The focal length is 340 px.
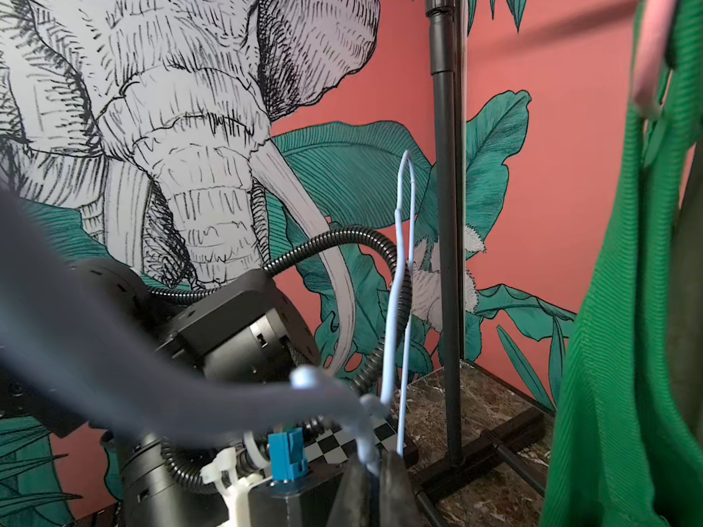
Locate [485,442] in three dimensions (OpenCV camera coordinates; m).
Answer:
(0.217, 0.271, 0.538)

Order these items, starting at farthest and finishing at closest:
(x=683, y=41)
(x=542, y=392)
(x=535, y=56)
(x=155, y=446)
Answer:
(x=542, y=392) > (x=535, y=56) > (x=155, y=446) > (x=683, y=41)

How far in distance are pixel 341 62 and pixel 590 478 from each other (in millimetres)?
611

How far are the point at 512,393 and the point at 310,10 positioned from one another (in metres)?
0.746

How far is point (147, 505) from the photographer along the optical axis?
0.167 m

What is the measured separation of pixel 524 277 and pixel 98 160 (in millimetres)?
712

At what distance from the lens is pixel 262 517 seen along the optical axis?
0.398 feet

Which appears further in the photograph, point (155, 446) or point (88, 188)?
point (88, 188)

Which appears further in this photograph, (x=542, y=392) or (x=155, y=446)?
(x=542, y=392)

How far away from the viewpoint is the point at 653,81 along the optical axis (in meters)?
0.095

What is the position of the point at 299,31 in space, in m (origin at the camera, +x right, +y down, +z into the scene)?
(-0.080, -0.337, 0.549)

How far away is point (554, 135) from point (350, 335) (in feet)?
1.663

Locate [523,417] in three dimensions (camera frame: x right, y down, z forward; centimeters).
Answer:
(29.7, 24.8, 56.9)

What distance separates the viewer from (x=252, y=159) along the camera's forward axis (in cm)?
55.8

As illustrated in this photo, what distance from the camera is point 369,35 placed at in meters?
0.603

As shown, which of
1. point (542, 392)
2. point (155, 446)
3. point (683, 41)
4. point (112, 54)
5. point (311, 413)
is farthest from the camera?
point (542, 392)

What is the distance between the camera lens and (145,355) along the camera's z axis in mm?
41

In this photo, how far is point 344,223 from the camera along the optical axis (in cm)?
65.6

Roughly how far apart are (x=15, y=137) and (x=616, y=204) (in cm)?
60.0

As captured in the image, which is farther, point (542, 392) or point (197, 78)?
point (542, 392)

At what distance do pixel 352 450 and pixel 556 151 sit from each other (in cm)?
57.6

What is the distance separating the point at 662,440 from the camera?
0.137 meters

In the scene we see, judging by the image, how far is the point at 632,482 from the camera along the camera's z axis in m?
0.140
